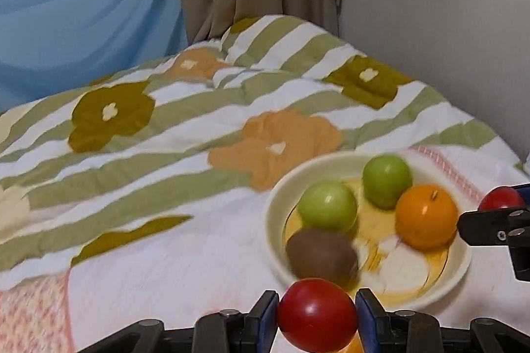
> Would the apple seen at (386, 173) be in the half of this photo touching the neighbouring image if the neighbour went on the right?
yes
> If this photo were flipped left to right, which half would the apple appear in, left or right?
left
